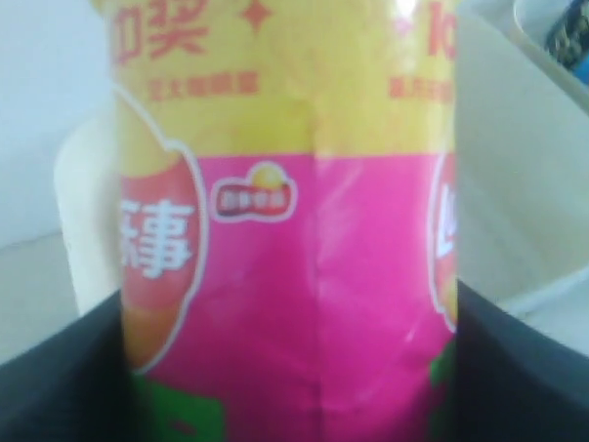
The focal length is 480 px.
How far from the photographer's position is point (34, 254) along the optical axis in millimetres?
503

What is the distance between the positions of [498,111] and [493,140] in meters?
0.031

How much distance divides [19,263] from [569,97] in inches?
20.83

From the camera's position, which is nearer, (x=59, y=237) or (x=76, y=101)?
(x=76, y=101)

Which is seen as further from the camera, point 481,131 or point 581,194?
point 481,131

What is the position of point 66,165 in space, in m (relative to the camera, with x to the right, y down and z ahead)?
(-0.173, -0.042, 0.364)

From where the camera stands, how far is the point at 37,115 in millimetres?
379

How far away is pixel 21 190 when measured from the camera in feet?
1.444

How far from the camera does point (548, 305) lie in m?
0.430

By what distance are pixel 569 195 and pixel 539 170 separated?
0.034 metres

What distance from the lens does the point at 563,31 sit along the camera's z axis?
38.0 centimetres

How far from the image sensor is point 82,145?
380 mm

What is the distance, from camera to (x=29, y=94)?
1.184ft

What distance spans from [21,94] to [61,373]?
1.148 feet

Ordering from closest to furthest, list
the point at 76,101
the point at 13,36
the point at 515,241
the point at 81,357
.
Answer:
the point at 81,357 < the point at 13,36 < the point at 76,101 < the point at 515,241

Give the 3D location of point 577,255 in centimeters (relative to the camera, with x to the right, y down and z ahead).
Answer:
(22.4, 2.7, 39.0)

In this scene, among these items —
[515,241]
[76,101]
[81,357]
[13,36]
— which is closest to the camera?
[81,357]

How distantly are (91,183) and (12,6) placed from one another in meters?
0.130

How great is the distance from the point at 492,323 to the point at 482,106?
0.387 metres

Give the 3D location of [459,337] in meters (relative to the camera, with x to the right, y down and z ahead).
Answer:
(0.032, 0.022, 0.094)

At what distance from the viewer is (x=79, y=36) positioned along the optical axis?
335 millimetres

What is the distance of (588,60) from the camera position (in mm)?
366

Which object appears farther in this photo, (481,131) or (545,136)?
(481,131)
